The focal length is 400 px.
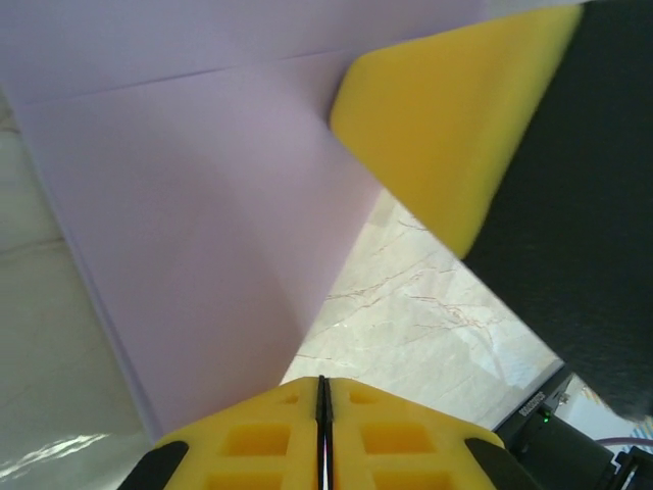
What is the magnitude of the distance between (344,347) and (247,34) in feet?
0.28

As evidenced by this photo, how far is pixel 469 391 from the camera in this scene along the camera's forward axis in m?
0.22

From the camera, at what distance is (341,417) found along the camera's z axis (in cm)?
7.0

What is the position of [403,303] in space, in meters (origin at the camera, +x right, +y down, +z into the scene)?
(0.027, 0.019, 0.131)

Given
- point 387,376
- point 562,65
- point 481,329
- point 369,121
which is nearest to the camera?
point 562,65

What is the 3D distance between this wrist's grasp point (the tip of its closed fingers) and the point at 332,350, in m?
0.02

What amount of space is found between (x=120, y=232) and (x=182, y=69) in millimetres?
26

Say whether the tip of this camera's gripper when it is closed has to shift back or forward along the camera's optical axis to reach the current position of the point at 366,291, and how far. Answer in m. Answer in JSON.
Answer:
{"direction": "forward", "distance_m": 0.021}

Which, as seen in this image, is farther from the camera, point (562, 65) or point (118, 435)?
point (118, 435)

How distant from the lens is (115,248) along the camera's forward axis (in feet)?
0.20

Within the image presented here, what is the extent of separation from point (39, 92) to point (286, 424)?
0.199 ft

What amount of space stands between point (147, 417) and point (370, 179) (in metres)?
0.07

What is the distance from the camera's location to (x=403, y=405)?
74mm

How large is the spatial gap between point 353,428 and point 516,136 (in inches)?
2.00

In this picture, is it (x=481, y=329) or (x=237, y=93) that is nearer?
(x=237, y=93)

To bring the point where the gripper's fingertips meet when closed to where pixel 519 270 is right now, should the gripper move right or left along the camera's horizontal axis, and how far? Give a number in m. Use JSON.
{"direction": "right", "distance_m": 0.025}

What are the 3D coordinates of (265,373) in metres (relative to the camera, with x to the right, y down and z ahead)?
(-0.014, 0.031, 0.099)

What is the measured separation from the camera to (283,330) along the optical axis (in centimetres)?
9.7

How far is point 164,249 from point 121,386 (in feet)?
0.09

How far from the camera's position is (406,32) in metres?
0.09

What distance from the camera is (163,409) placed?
82 mm

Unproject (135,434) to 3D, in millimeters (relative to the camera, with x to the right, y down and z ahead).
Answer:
(-37, 38, 79)

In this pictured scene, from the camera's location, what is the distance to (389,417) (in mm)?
70

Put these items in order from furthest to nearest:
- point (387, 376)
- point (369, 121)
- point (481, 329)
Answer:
point (481, 329) → point (387, 376) → point (369, 121)

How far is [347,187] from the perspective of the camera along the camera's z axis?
92 mm

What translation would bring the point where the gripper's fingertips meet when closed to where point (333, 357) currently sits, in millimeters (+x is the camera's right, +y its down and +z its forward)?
(3, -3, 23)
